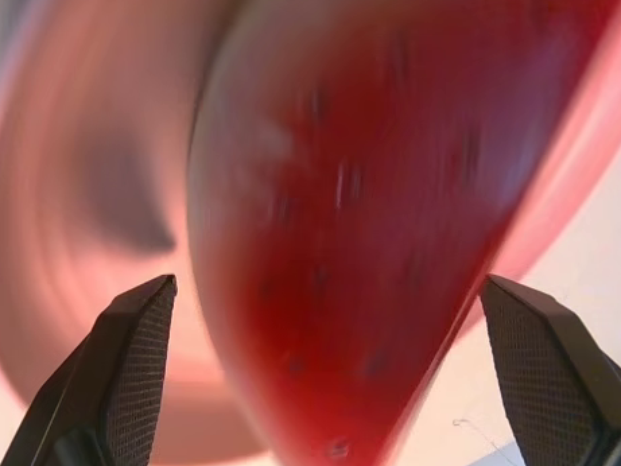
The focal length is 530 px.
- i need the depth for the spot at pixel 143,217
(a) 13.2 cm (b) 48.6 cm (c) 93.1 cm (d) 25.3 cm
- (a) 13.2 cm
- Can you tell how far the spot at pixel 208,171 is from the camera?
(a) 12.1 cm (b) 6.8 cm
- (a) 12.1 cm
- How far does the spot at pixel 53,279 lie from the point of view of this shot?
(a) 49.9 cm (b) 12.7 cm (c) 98.6 cm (d) 25.2 cm
- (b) 12.7 cm
- How far are the spot at pixel 573,457 and the spot at pixel 53,279 from each other?
(a) 11.6 cm (b) 6.8 cm
- (a) 11.6 cm
- Based on this photo, what's the distance between the spot at pixel 260,116 and the spot at pixel 208,171?
- 1.9 cm.
